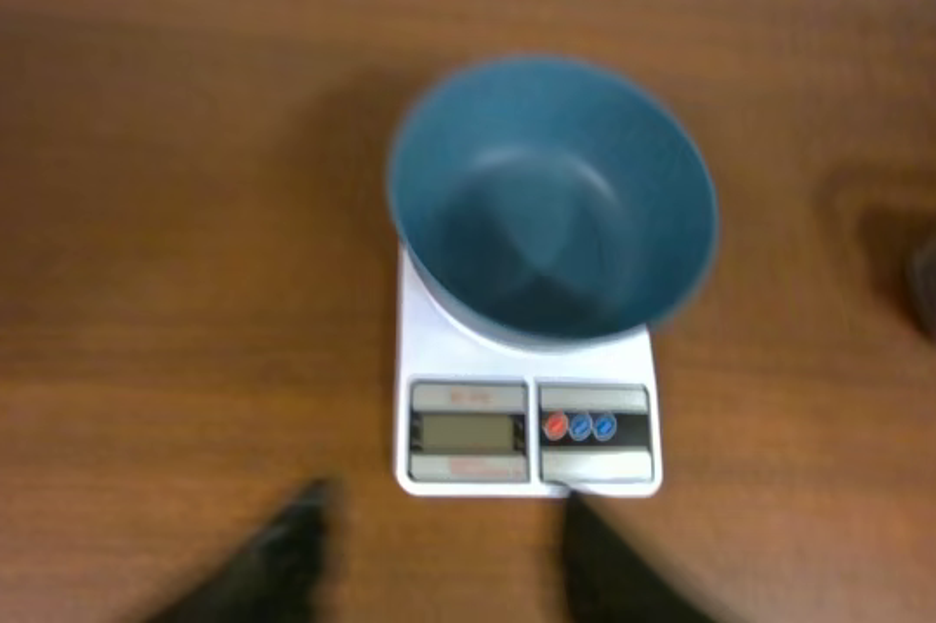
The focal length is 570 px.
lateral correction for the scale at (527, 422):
right
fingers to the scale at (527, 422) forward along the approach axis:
19.1 cm
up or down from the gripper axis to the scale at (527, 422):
down
